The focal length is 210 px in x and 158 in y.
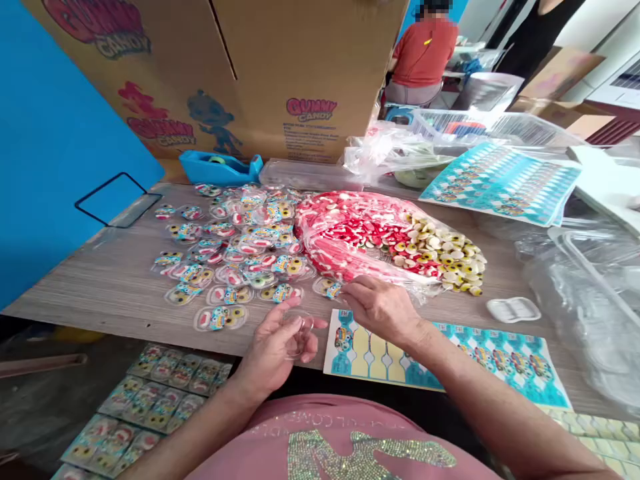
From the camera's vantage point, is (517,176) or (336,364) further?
(517,176)

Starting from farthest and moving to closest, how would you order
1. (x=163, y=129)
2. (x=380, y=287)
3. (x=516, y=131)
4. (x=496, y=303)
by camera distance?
(x=516, y=131)
(x=163, y=129)
(x=496, y=303)
(x=380, y=287)

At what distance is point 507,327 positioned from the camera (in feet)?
1.197

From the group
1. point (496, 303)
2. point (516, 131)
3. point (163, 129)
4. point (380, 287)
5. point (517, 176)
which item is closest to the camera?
point (380, 287)

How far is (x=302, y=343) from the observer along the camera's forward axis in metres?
0.295

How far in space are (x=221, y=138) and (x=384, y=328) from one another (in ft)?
2.218

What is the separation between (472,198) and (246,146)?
572mm

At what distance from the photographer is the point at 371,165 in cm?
51.2

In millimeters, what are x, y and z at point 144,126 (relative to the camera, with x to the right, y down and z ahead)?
(-456, -394, 543)

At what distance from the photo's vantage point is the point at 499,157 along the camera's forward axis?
1.715ft

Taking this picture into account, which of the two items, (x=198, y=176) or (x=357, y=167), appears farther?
(x=198, y=176)

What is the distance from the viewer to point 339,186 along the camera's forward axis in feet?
1.896

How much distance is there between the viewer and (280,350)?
25.0 cm

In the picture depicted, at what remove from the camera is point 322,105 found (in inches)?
16.93

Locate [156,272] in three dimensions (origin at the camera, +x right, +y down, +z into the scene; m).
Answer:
(-0.310, 0.081, 0.393)

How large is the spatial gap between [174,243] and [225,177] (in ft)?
0.859

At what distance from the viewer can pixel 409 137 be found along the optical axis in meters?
0.627

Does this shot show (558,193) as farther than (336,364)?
Yes

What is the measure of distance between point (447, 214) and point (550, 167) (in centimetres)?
25.5

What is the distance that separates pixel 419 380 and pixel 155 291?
466 mm

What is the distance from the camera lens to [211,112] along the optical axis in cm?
47.9

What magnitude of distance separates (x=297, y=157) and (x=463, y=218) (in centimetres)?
50.0

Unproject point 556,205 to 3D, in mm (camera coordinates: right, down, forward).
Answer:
(441, -86, 402)
